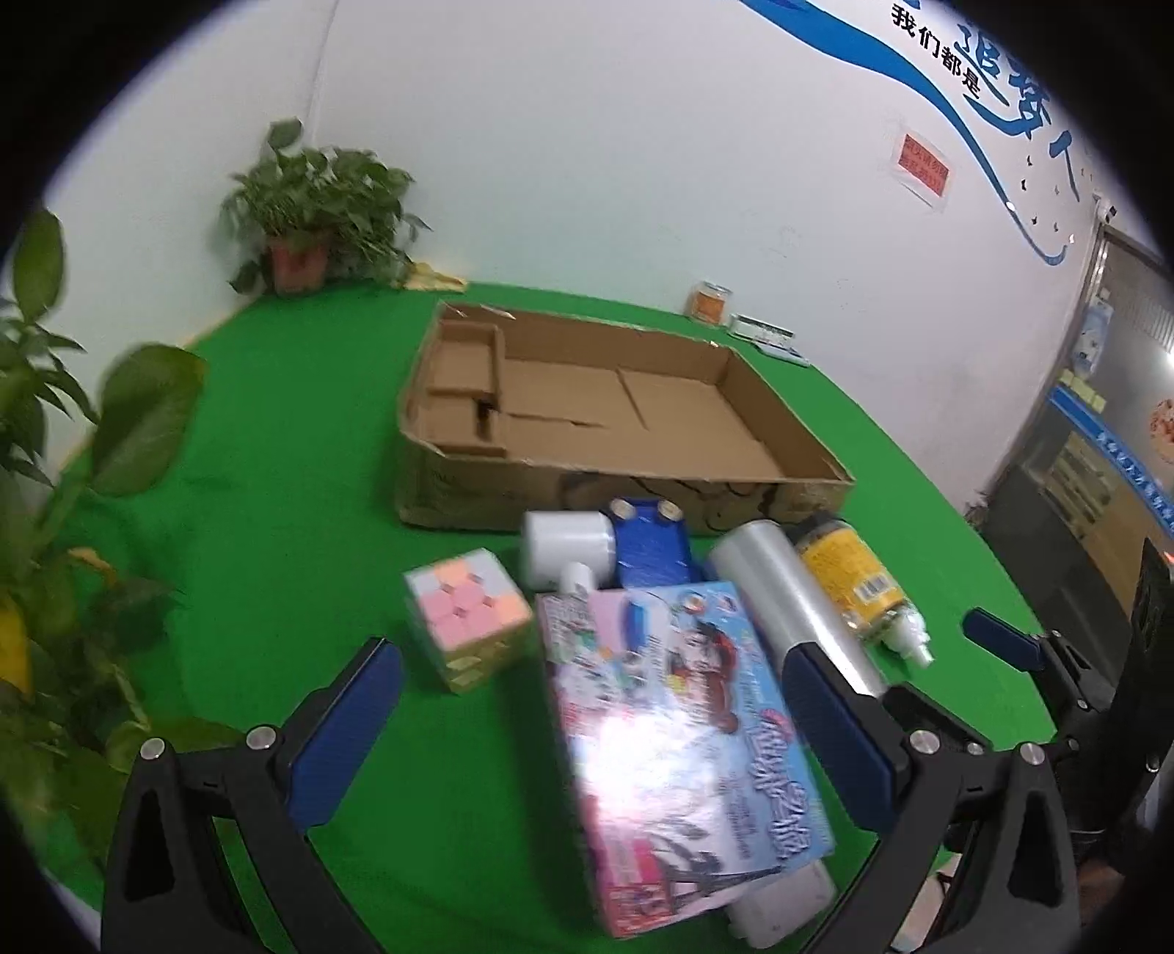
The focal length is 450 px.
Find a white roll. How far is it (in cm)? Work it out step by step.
Pixel: (566, 547)
Edges: (520, 551), (615, 550)
Apparent size = √((615 - 520)² + (551 - 550)²) = 95 px
Real size ≈ 6.3 cm
Distance from the camera = focal length · real size / apparent size = 450 · 6.3 / 95 = 29.8 cm
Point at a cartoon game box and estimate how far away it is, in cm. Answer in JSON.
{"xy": [683, 742], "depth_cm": 19.9}
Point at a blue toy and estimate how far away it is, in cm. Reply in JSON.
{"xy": [650, 544], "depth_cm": 31.3}
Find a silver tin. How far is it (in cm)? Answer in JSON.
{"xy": [789, 595], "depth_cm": 27.0}
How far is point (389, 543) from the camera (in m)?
0.317
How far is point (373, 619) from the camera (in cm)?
26.5
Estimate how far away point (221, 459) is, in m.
0.334
